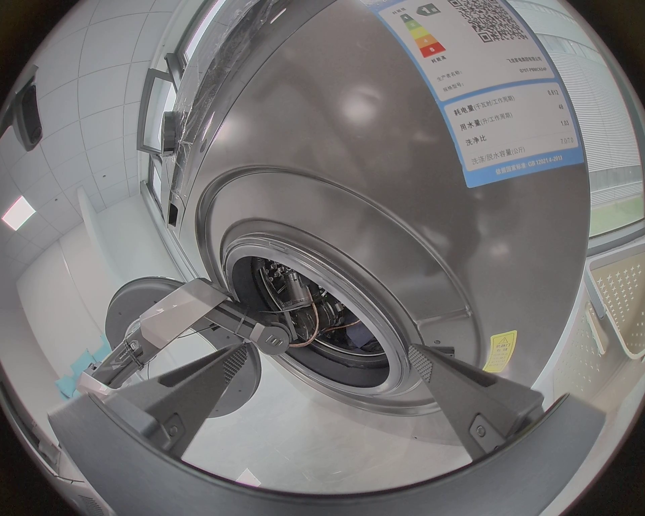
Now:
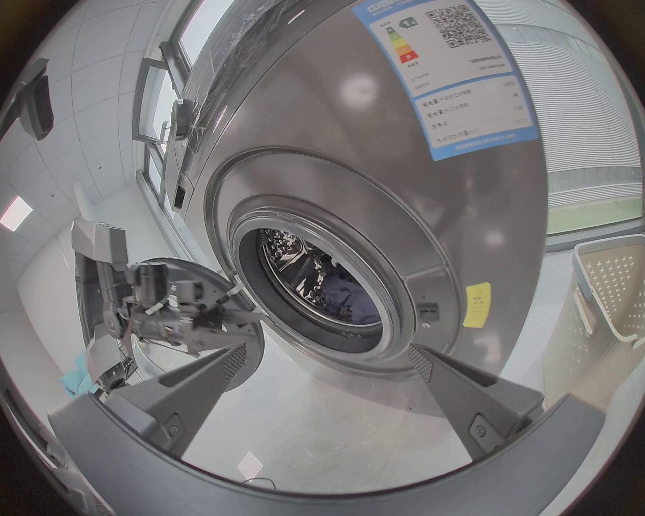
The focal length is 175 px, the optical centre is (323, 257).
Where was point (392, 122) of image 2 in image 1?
[409, 133]
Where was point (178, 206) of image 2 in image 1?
[172, 223]
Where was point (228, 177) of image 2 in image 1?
[219, 198]
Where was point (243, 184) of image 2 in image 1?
[234, 207]
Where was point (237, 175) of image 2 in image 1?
[227, 195]
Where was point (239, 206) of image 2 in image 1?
[230, 229]
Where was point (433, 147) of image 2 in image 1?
[468, 169]
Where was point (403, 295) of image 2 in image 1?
[413, 336]
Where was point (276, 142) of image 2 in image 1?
[266, 160]
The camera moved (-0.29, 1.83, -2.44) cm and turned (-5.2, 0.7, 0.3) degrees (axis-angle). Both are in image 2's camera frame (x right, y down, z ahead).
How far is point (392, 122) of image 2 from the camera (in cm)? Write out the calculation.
Match in image 1: (409, 133)
Lens distortion: too large to triangulate
Depth by eye ~ 8.2 cm
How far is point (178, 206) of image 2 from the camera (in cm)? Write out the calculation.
Match in image 1: (172, 223)
Lens distortion: too large to triangulate
Depth by eye ~ 33.4 cm
